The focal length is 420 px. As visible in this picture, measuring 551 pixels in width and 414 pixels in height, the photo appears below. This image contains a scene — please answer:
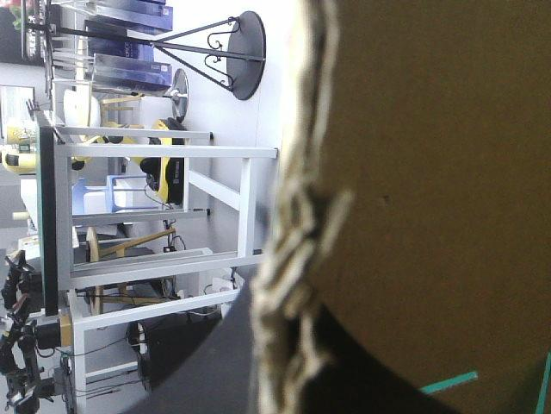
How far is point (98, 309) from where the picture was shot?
3.202m

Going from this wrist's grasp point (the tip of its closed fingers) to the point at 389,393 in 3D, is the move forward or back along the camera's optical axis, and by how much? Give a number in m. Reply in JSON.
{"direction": "back", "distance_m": 0.059}

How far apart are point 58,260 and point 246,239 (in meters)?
0.867

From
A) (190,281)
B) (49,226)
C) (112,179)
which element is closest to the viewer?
(49,226)

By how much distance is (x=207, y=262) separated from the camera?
6.856 feet

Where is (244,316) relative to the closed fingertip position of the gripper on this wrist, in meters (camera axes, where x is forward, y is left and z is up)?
(-0.030, 0.008, 0.004)

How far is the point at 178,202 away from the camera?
11.401 feet

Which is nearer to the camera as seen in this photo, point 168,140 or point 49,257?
point 49,257

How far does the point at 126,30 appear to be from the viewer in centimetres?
228.8

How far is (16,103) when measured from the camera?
15.872 ft

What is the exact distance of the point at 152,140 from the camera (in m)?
3.444

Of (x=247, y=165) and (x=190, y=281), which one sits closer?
(x=247, y=165)

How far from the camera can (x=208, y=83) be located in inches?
118.69

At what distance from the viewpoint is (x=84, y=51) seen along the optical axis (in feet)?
7.621

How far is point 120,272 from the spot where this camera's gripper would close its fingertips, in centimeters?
195.3

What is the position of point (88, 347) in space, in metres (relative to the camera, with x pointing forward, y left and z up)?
(2.013, 0.860, -0.755)

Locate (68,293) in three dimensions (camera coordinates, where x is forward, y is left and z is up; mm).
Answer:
(1948, 923, -488)

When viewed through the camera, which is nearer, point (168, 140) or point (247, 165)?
point (247, 165)

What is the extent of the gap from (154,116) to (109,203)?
1.010 metres

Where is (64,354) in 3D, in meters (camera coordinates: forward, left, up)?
(1.949, 0.941, -0.765)

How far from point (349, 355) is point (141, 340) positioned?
2.187 meters

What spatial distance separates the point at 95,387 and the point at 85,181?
3085mm

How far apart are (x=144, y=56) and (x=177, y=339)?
59.90 inches

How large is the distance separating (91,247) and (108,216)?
16.93 inches

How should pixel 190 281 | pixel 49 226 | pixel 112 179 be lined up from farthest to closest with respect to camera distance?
1. pixel 112 179
2. pixel 190 281
3. pixel 49 226

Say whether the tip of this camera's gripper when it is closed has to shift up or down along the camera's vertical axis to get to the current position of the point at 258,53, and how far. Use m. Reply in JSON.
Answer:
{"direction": "up", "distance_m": 0.740}

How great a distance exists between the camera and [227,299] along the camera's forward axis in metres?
2.054
